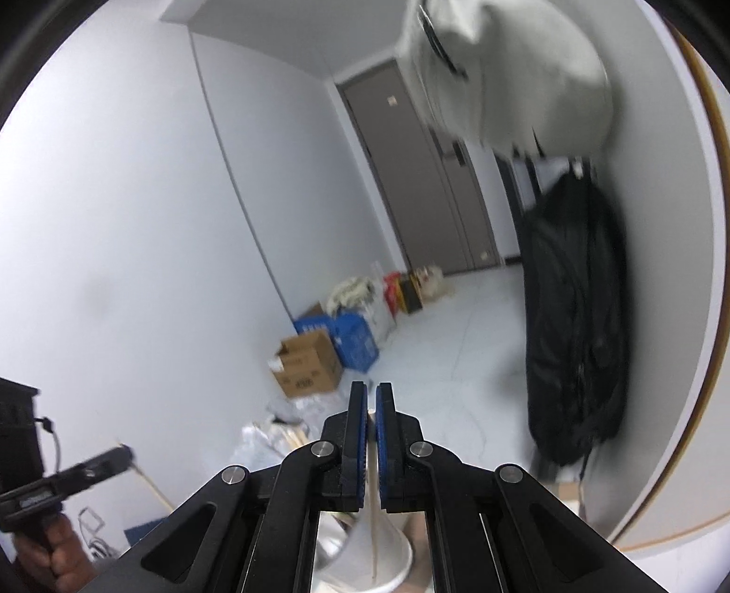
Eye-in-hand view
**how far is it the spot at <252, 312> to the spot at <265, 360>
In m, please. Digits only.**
0.23

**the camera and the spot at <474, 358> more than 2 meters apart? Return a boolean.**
False

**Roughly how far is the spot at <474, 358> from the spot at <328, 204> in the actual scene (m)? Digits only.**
1.36

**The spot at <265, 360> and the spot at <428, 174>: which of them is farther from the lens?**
spot at <428, 174>

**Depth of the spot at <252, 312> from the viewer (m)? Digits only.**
1.25

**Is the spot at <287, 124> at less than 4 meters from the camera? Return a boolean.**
True

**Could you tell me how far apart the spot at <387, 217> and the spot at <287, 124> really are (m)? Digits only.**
1.19

